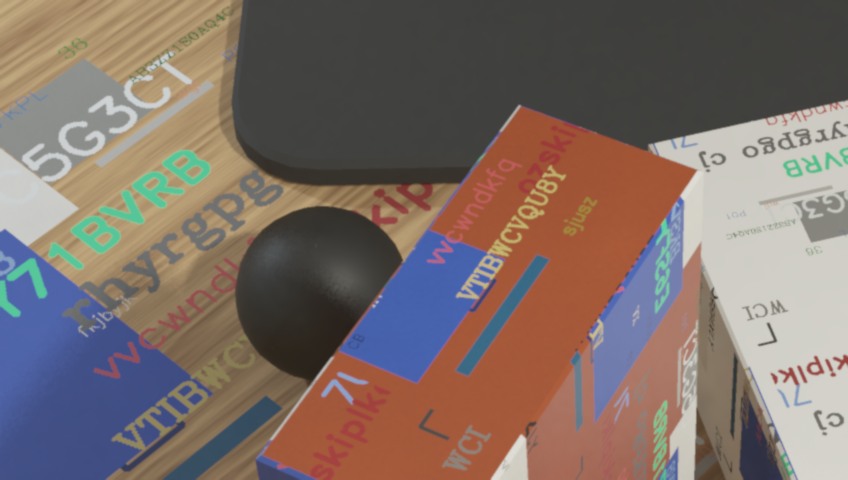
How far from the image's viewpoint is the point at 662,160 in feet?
1.472

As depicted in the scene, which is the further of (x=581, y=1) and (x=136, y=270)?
(x=581, y=1)

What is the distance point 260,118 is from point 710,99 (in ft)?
0.393

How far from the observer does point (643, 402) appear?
0.464 meters

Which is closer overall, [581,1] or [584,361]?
[584,361]

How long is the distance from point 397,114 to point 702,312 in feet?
0.409

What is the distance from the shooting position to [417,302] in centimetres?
43.0

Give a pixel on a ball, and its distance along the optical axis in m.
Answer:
(311,284), 0.596 m

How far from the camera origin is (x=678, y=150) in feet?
1.960

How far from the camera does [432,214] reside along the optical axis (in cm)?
66.1

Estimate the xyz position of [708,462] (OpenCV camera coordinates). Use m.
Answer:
(0.068, 0.053, 0.603)

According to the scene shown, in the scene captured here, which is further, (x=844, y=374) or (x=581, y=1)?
(x=581, y=1)

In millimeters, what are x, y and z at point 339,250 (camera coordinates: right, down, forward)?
(-20, 2, 599)

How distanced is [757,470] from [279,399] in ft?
0.413

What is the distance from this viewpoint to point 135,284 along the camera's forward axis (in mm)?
651

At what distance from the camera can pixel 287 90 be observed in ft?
2.232

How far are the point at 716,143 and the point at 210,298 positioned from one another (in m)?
0.138

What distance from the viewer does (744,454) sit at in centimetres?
57.2
